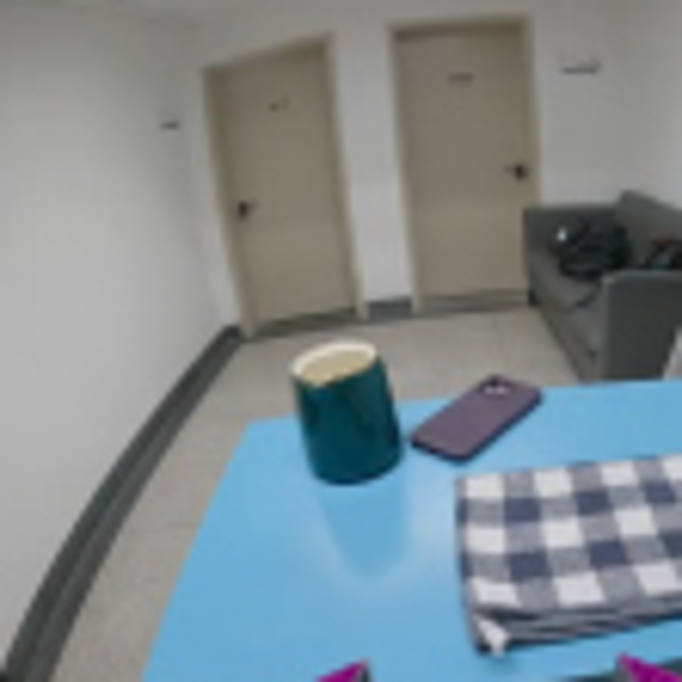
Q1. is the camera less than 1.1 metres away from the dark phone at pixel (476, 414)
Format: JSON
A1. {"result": true}

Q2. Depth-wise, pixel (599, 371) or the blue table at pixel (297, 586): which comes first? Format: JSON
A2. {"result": "blue table at pixel (297, 586)"}

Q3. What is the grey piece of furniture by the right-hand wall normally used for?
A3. It is used for sitting on.

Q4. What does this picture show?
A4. A blue table holding a dark green cup, a phone and a folded checkered cloth stands in a white-walled room with two closed doors and a grey sofa.

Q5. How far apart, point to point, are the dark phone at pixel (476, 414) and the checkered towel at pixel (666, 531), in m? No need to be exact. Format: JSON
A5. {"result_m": 0.3}

